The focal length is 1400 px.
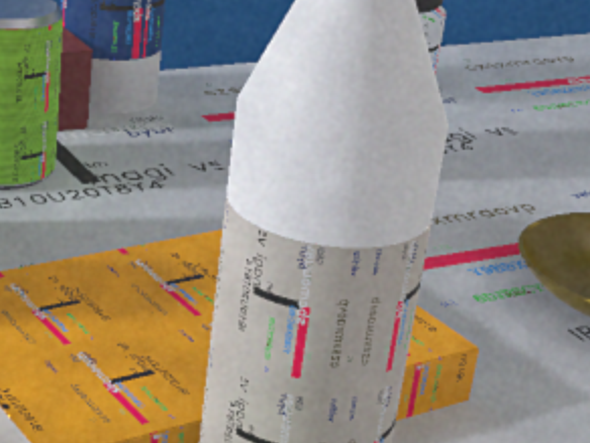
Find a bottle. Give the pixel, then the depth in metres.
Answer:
(328,217), 0.487 metres

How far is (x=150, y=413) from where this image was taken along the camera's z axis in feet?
1.969

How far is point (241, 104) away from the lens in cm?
50.1

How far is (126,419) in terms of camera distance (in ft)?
1.946

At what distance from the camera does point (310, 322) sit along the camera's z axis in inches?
19.83

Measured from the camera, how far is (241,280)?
51.2 centimetres

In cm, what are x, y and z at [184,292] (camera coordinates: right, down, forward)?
(-5.5, 3.6, 70.5)

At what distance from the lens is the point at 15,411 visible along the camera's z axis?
587 millimetres

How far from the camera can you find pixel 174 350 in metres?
0.651

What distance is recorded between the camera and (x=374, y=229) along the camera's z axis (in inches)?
19.36
